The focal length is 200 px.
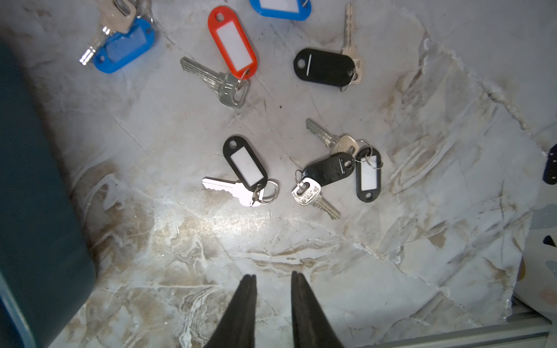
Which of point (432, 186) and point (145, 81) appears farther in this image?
point (432, 186)

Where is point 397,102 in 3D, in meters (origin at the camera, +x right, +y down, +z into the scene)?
(0.106, -0.057, 0.168)

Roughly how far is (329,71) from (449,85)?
0.11 meters

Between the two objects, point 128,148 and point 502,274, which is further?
point 502,274

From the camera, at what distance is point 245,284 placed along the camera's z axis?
0.09 metres

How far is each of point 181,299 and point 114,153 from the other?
139mm

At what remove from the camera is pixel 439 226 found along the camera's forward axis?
0.658 ft

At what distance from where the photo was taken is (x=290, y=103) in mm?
160

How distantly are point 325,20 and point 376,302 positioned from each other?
261 millimetres

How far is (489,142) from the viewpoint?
0.606ft

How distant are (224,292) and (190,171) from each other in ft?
0.39

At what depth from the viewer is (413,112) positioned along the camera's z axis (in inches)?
6.74

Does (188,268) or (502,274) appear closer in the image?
(188,268)

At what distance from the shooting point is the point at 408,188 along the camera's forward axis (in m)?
0.19

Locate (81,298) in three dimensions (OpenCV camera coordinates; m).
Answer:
(-0.148, 0.090, 0.149)

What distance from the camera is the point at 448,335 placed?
0.774 feet

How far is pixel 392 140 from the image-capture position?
175mm
